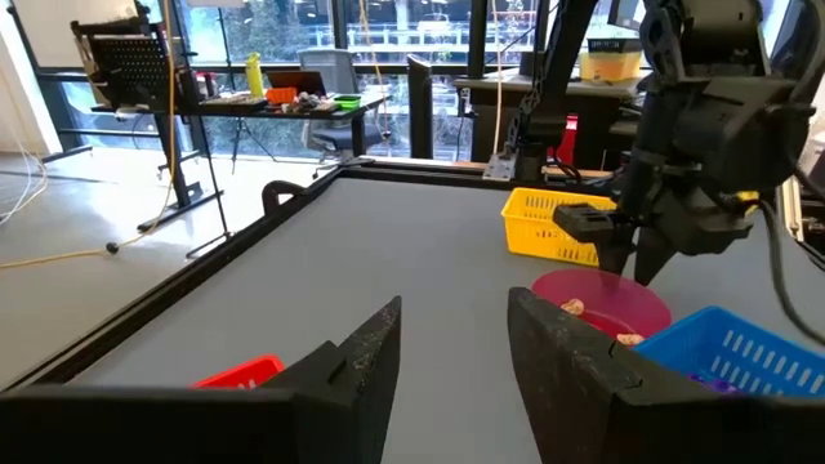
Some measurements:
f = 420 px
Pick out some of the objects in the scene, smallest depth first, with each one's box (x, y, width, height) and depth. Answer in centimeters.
red plastic basket: [193, 354, 91, 35]; 29.5 cm
blue plastic basket: [636, 307, 189, 90]; 34.2 cm
black desk: [17, 164, 808, 300]; 54.3 cm
green bowl: [334, 95, 27, 15]; 235.4 cm
orange box: [267, 88, 31, 16]; 235.8 cm
black laptop: [267, 71, 59, 26]; 245.1 cm
yellow bottle: [246, 53, 18, 45]; 245.3 cm
black desk: [93, 95, 291, 137]; 310.8 cm
gray office chair: [298, 49, 85, 112]; 335.9 cm

